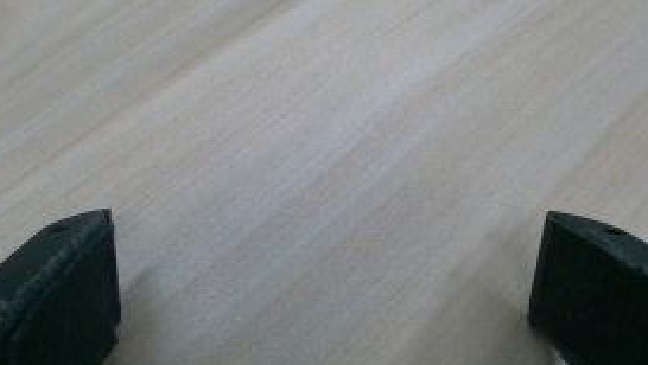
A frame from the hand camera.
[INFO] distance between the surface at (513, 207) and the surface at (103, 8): 127 millimetres
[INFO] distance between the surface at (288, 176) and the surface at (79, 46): 73 millimetres
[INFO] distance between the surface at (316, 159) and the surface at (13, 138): 78 millimetres
